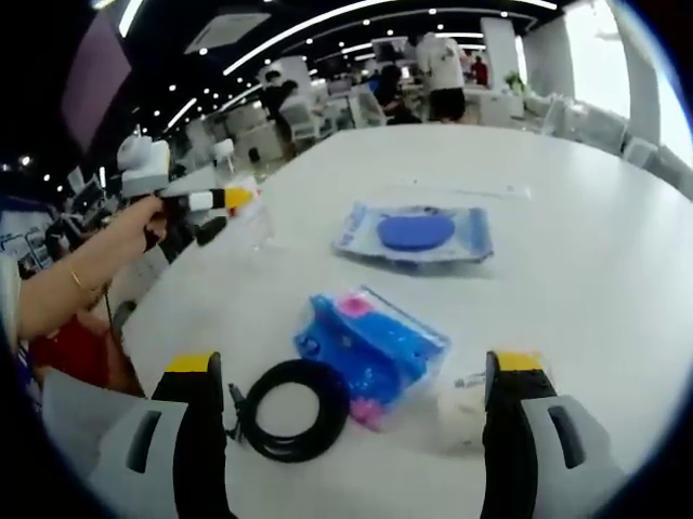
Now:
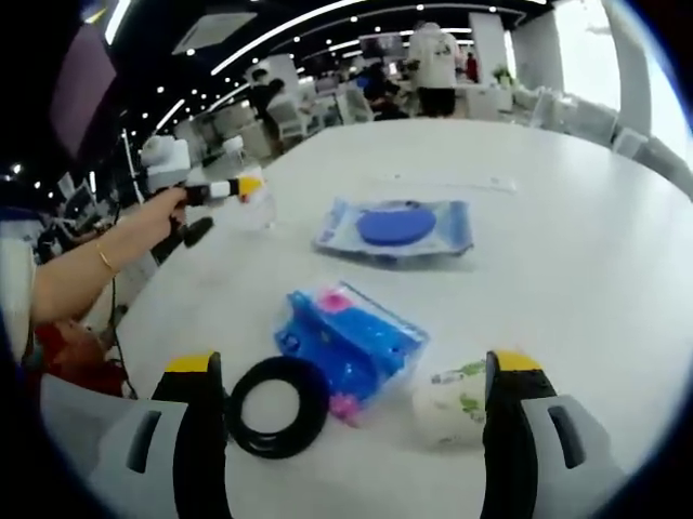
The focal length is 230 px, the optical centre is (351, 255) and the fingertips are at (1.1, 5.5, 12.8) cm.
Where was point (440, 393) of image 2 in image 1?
[464, 397]
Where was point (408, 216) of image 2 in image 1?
[428, 222]
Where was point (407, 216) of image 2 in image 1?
[427, 222]
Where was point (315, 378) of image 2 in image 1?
[333, 382]
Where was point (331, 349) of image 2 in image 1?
[353, 353]
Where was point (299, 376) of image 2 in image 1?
[317, 380]
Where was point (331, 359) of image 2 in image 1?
[353, 363]
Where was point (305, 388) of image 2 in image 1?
[324, 392]
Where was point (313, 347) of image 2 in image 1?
[334, 351]
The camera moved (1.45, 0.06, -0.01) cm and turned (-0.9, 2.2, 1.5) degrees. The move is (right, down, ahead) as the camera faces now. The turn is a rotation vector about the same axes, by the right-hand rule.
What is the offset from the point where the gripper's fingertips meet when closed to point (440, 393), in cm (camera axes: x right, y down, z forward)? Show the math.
In image 1: (464, 397)
Lens distortion: too large to triangulate
Depth ≈ 11.6 cm
Right of the camera ≈ 5.5 cm
Down from the camera ≈ 8.6 cm
Offset = (right, down, depth) - fingertips = (5.5, 8.6, 11.6) - (1.1, 5.5, 12.8) = (4.4, 3.1, -1.2) cm
Between the fingers? no
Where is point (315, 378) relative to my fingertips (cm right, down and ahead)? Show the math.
In image 1: (333, 382)
Lens distortion: too large to triangulate
Depth ≈ 18.2 cm
Right of the camera ≈ -3.2 cm
Down from the camera ≈ 11.0 cm
Offset = (right, down, depth) - fingertips = (-3.2, 11.0, 18.2) - (1.1, 5.5, 12.8) = (-4.3, 5.5, 5.4) cm
Between the fingers? no
